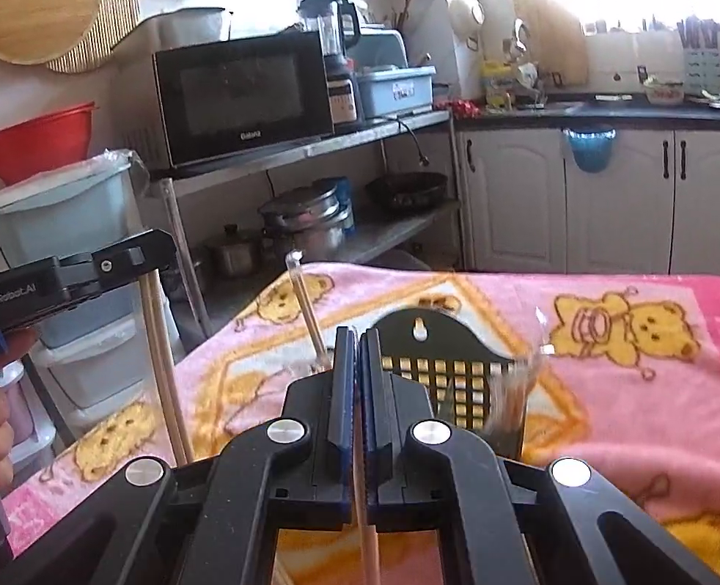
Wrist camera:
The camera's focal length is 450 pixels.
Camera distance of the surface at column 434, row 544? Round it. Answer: 32 centimeters
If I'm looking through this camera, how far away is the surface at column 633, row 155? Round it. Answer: 125 centimeters
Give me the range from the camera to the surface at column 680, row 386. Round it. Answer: 40 centimeters
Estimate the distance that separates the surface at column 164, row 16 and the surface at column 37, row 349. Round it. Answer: 77 centimeters
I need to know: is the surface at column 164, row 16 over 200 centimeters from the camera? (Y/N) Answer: N
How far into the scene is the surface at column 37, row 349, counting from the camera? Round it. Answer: 76 centimeters
